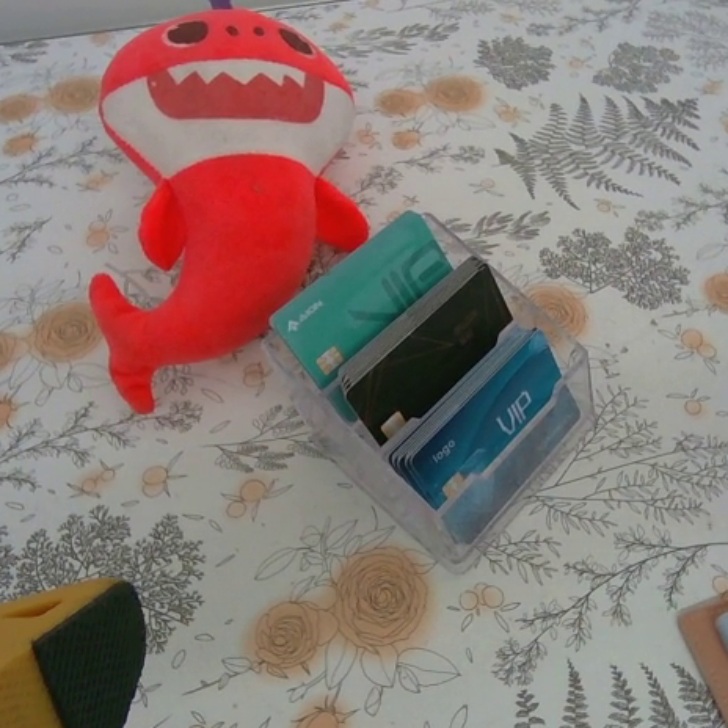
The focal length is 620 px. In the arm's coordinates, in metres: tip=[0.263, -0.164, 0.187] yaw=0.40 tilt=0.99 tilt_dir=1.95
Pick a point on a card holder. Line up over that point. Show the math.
Card holder: at (454, 532)
Spot straight below the gripper: (428, 696)
Gap right in the image ≈ 0.011 m
Gap up in the image ≈ 0.057 m
Image right, in the arm's axes = (cos(yaw), sin(yaw)) = (cos(0.40), sin(0.40)) = (0.921, 0.389)
Image up, in the arm's axes = (-sin(yaw), cos(yaw)) = (-0.389, 0.921)
Move = gap right · image right + gap up · image up = 0.011 · (0.921, 0.389) + 0.057 · (-0.389, 0.921) = (-0.012, 0.057) m
New position = tip + move = (0.263, -0.164) + (-0.012, 0.057) = (0.251, -0.107) m
Length of the move = √((-0.012)² + 0.057²) = 0.058 m
Lined up already (within 0.02 m)? 0.058 ≥ 0.02, so no
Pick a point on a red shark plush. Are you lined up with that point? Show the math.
Red shark plush: at (223, 102)
Spot straight below the gripper: (428, 696)
Gap right in the image ≈ -0.097 m
Gap up in the image ≈ 0.250 m
Image right, in the arm's axes = (cos(yaw), sin(yaw)) = (cos(0.40), sin(0.40)) = (0.921, 0.389)
Image up, in the arm's axes = (-sin(yaw), cos(yaw)) = (-0.389, 0.921)
Move = gap right · image right + gap up · image up = -0.097 · (0.921, 0.389) + 0.250 · (-0.389, 0.921) = (-0.187, 0.193) m
New position = tip + move = (0.263, -0.164) + (-0.187, 0.193) = (0.076, 0.029) m
Length of the move = √((-0.187)² + 0.193²) = 0.269 m
Lined up (within 0.02 m)? 0.269 ≥ 0.02, so no
